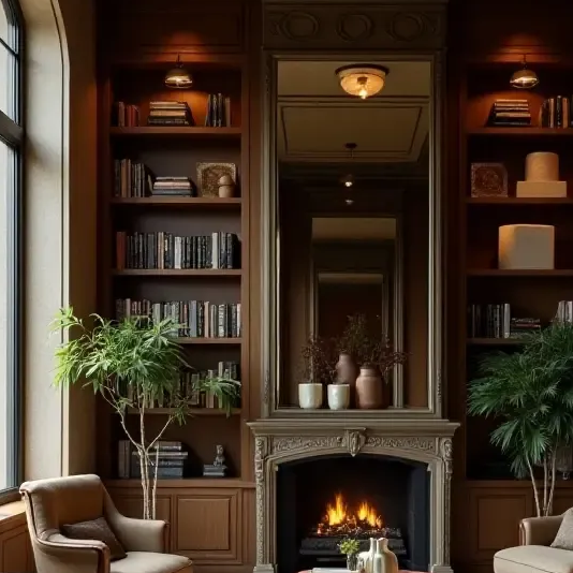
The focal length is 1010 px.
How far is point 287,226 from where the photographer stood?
24.4ft

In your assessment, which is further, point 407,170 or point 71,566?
point 407,170

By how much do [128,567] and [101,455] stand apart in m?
2.25

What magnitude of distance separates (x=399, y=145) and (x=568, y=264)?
5.13ft

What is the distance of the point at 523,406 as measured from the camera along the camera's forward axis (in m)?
6.67

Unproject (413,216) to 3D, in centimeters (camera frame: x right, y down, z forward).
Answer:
(93, -51, 739)

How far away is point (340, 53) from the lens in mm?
7387

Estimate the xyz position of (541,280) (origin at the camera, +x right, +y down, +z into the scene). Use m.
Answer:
(1.94, -0.05, 7.58)

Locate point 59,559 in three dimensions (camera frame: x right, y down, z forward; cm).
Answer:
(-115, 139, 514)

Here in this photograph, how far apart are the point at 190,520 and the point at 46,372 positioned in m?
1.56

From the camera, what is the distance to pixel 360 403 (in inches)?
287

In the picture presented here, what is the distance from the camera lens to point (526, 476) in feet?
23.3

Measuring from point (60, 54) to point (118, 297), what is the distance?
182 centimetres

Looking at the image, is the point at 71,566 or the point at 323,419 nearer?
the point at 71,566

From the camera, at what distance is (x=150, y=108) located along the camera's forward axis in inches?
301

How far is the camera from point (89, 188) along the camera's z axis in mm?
7351

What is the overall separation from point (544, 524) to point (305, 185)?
9.92 ft

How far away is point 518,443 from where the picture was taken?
6791 mm

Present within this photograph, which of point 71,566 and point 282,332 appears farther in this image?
point 282,332

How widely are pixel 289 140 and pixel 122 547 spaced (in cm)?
322

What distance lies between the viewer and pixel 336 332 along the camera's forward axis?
7.39 meters
